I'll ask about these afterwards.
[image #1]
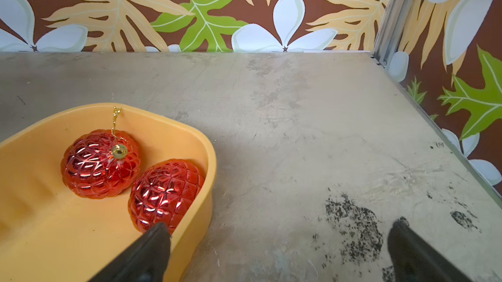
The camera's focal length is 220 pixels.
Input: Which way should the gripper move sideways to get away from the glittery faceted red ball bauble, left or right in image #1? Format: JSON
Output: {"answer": "right"}
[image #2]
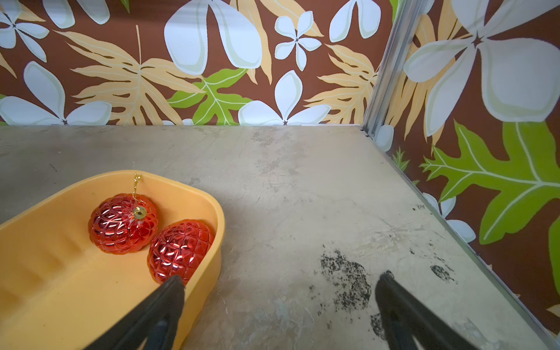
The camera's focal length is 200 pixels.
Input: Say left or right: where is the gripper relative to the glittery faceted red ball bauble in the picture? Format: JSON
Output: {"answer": "right"}
